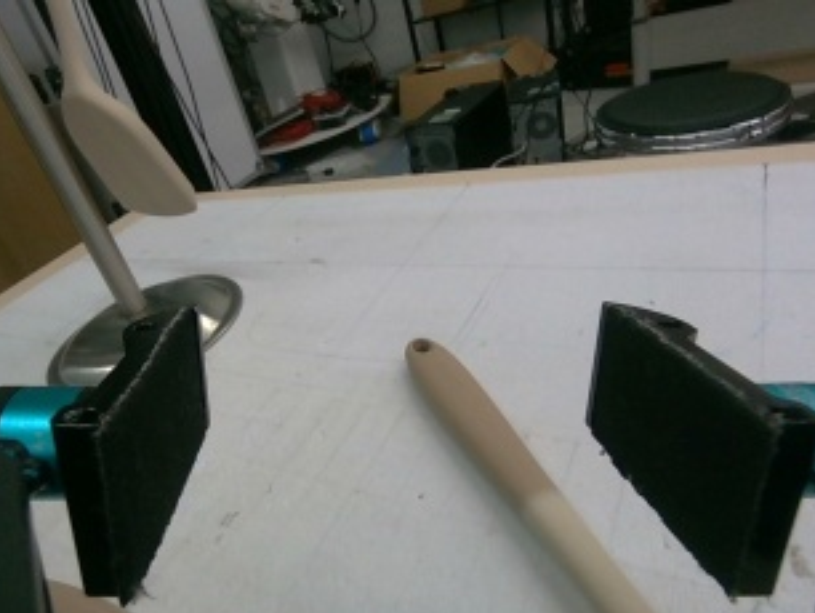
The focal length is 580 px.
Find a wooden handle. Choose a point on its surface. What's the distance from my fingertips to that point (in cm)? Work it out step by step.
Where the fingertips would meet: at (384, 352), depth ≈ 11.2 cm
Wooden handle: at (470, 414), depth ≈ 23.4 cm
Forward = object depth − fingertip depth = 23.4 − 11.2 = 12.2 cm
Right of the fingertips ≈ 4.4 cm
Down from the fingertips ≈ 3.2 cm
Distance = √(forward² + right² + down²) = √(12.2² + 4.4² + 3.2²) = 13.4 cm
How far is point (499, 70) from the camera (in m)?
2.45
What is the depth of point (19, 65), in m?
0.33
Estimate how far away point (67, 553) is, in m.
0.26
